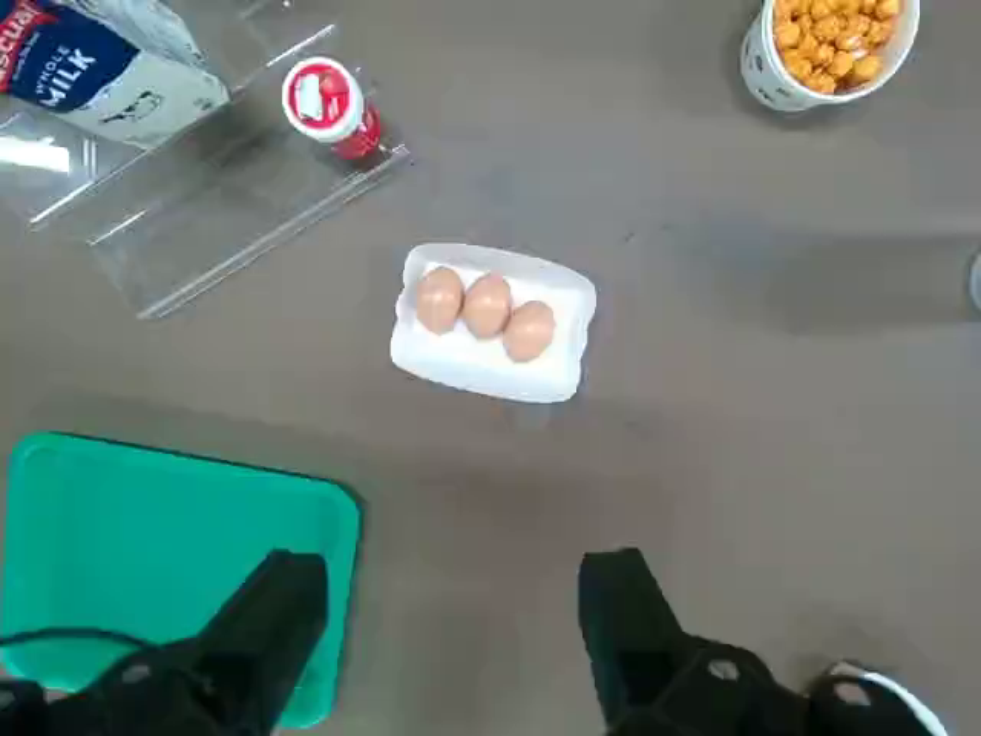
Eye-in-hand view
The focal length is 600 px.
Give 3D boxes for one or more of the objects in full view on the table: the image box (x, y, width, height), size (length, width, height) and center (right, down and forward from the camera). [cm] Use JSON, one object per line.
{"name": "white tray", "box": [391, 244, 205, 159], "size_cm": [17.3, 13.0, 2.3], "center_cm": [0.2, -4.0, 54.0]}

